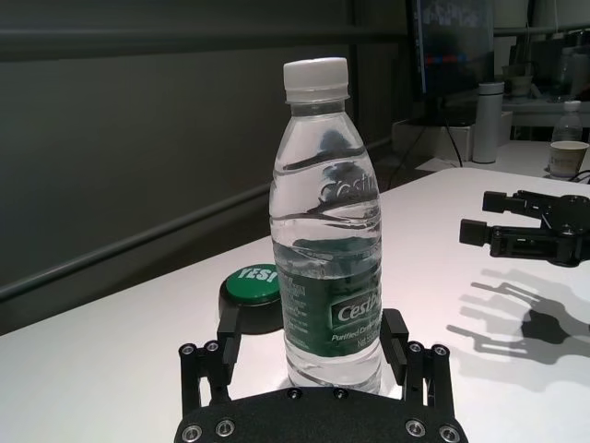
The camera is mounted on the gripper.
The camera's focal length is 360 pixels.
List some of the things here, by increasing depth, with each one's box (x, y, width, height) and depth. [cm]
clear plastic water bottle: [270, 58, 112, 334], 18.8 cm
green button: [226, 264, 53, 41], 35.2 cm
paper cup: [549, 141, 40, 38], 81.9 cm
clear plastic water bottle: [551, 101, 32, 41], 85.4 cm
white thermos bottle: [473, 82, 31, 81], 97.0 cm
black computer monitor: [407, 0, 87, 117], 101.9 cm
clear plastic water bottle: [551, 47, 23, 55], 119.6 cm

